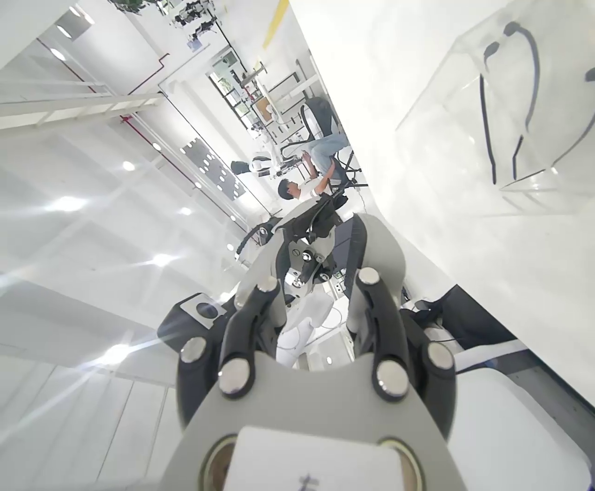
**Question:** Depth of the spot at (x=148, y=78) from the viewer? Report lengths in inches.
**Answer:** 189.6 inches

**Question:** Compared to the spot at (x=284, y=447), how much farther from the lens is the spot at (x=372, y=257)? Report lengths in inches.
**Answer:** 2.0 inches

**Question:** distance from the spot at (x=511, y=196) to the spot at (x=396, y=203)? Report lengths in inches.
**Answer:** 9.8 inches

